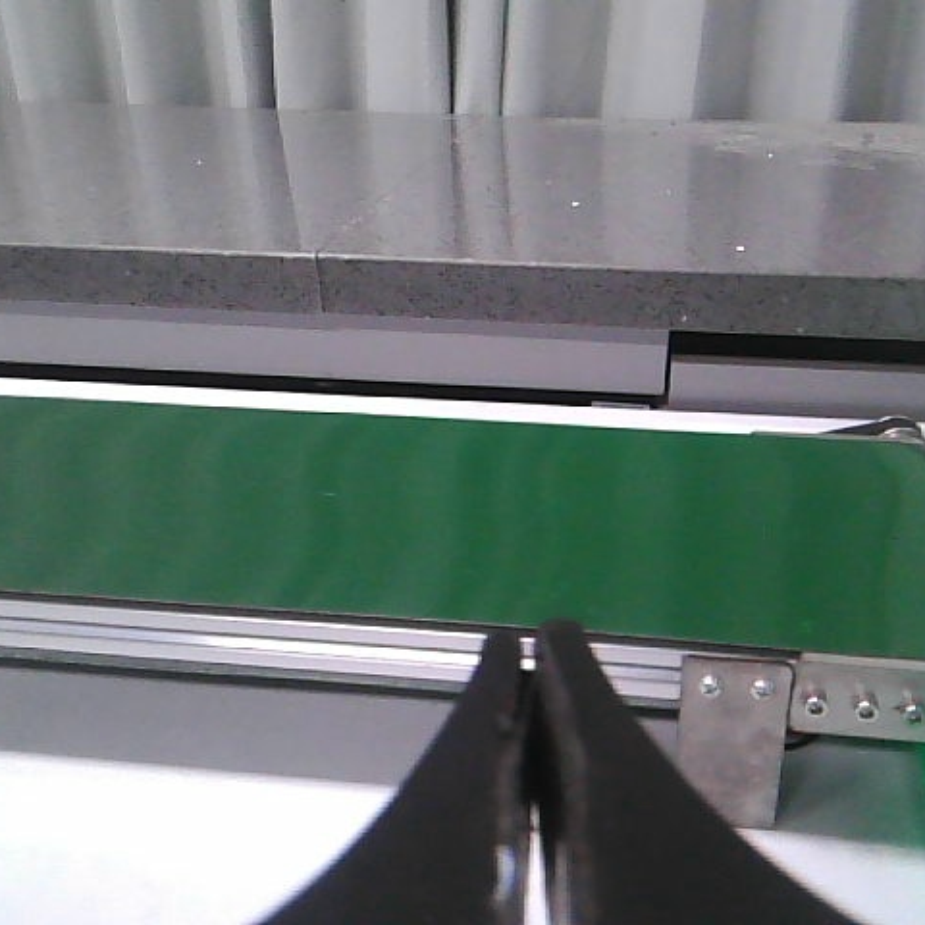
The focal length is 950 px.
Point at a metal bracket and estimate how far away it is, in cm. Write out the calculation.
Location: (733, 698)
Opposite edges: (678, 737), (784, 745)
Size in pixels = √((784 - 678)² + (745 - 737)²) = 106 px
Actual size ≈ 3.3 cm
Depth = focal length · actual size / size in pixels = 950 · 3.3 / 106 = 29.6 cm
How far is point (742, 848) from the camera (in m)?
0.069
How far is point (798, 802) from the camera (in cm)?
33.2
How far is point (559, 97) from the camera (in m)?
1.191
